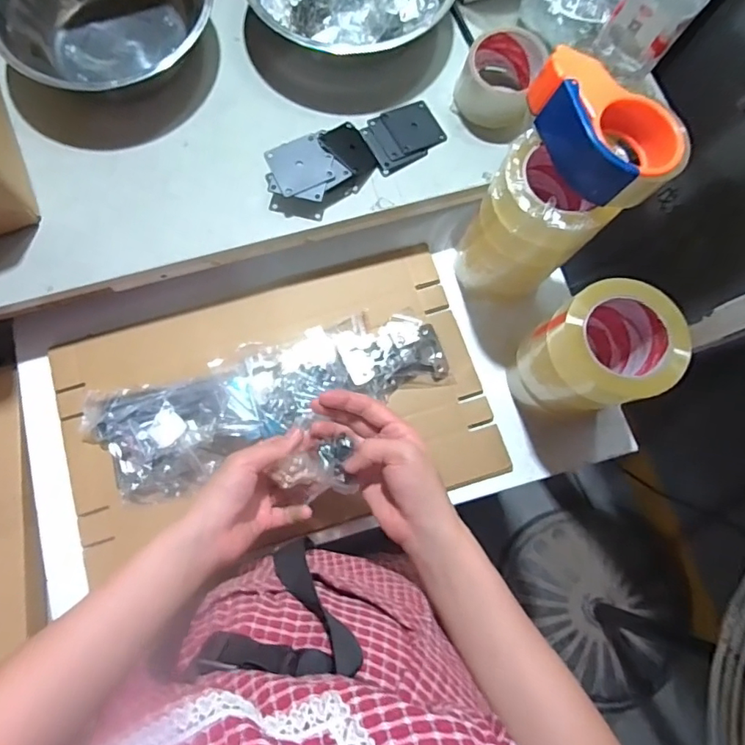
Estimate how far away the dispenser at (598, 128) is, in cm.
43.8
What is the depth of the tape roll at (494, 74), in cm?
57.5
